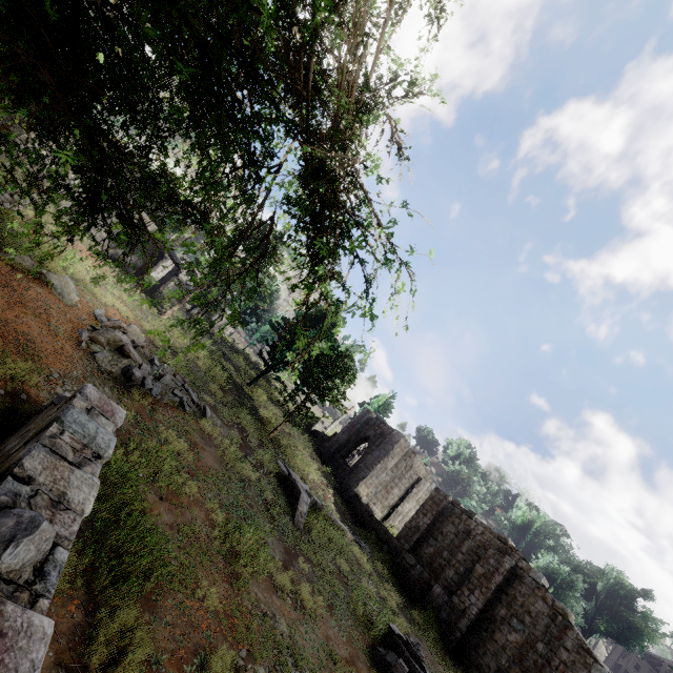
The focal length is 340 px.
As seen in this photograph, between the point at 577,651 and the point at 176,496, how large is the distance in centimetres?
1744

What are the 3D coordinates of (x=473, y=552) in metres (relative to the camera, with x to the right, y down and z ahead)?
(7.70, 12.13, 18.89)

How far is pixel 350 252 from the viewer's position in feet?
5.77

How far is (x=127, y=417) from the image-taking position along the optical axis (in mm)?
9922

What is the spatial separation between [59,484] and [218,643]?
5870 mm

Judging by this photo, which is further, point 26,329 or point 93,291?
point 93,291

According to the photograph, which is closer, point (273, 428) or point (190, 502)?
point (190, 502)

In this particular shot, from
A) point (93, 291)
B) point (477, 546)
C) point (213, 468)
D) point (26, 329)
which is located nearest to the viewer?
point (26, 329)

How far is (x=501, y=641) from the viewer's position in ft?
50.7

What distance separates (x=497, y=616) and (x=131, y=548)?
18051mm

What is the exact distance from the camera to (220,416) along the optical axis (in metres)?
16.2

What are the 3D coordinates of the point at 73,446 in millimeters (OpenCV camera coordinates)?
(-3000, 1251, 3832)

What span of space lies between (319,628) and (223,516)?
13.7 feet

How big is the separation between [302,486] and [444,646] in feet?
32.6

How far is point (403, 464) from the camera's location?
2827 centimetres

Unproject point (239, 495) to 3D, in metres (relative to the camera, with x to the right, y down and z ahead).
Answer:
(-3.41, 5.58, 11.78)

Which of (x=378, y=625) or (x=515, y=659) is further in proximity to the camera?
(x=515, y=659)

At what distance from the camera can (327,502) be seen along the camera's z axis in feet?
69.6

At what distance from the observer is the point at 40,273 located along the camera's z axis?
36.4 ft

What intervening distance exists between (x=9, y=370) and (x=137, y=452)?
3379 mm

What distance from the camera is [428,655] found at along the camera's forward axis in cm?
1368

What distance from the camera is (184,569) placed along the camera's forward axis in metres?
7.45

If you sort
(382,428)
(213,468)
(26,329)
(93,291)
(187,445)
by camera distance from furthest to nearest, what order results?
(382,428)
(93,291)
(213,468)
(187,445)
(26,329)
